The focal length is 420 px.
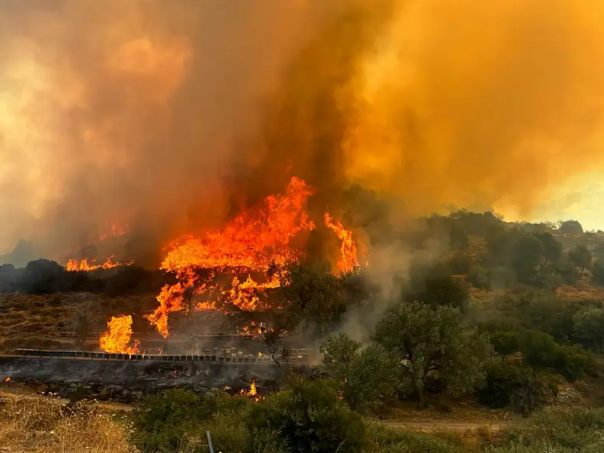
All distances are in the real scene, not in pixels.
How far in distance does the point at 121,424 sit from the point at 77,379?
77.2 ft

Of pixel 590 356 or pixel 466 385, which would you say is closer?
pixel 466 385

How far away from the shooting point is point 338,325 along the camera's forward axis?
4609 cm

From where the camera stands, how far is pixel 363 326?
4649 cm

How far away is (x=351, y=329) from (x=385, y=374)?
61.9ft

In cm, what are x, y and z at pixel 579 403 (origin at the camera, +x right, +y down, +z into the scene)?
(1990, 1289, 3275)

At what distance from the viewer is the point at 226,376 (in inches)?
1382

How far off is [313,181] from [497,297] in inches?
1247

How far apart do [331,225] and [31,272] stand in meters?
55.6

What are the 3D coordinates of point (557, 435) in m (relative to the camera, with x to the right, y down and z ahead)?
(10.17, 8.45, 18.12)

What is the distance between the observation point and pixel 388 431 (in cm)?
2027

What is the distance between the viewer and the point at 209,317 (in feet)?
174

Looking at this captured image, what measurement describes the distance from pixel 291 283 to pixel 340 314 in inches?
262

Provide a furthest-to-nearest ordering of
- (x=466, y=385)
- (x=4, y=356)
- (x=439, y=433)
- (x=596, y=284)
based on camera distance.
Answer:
1. (x=596, y=284)
2. (x=4, y=356)
3. (x=466, y=385)
4. (x=439, y=433)

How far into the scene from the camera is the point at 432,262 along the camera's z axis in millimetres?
78894

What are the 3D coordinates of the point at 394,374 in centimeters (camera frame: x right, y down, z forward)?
(599, 981, 2851)

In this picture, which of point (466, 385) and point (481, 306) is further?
point (481, 306)

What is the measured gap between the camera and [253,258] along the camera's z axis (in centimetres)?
5672

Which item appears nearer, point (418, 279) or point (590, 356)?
point (590, 356)

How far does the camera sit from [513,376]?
33321 millimetres

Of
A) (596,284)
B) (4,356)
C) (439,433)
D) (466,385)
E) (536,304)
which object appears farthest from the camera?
(596,284)

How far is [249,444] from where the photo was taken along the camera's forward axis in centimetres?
1307

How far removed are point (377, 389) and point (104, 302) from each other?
4718cm
